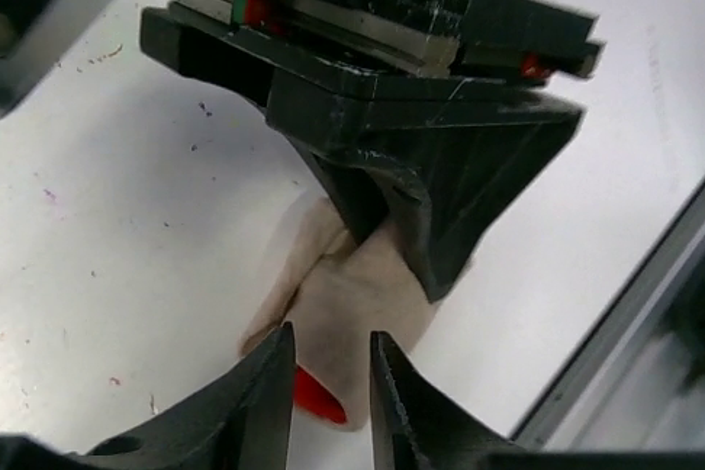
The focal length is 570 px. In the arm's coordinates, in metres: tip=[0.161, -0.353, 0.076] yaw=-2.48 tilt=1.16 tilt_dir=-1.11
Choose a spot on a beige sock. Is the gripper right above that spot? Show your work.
Beige sock: pixel (341, 290)
Going straight down, the gripper lands at: (265, 359)
Offset right in the picture ≈ 0.014 m
Offset up in the picture ≈ 0.020 m
Picture right, in the arm's axes = (cos(yaw), sin(yaw)) = (cos(-2.48), sin(-2.48)) = (-0.789, -0.614)
Picture up, in the arm's axes = (-sin(yaw), cos(yaw)) = (0.614, -0.789)
Move = offset right × picture right + offset up × picture up = 0.014 × (-0.789, -0.614) + 0.020 × (0.614, -0.789) = (0.001, -0.024) m
Goal = tip + move = (0.161, -0.353) + (0.001, -0.024) = (0.162, -0.377) m
Distance to move = √(0.001² + (-0.024)²) = 0.024 m
Lined up (within 0.02 m)? 0.024 ≥ 0.02, so no
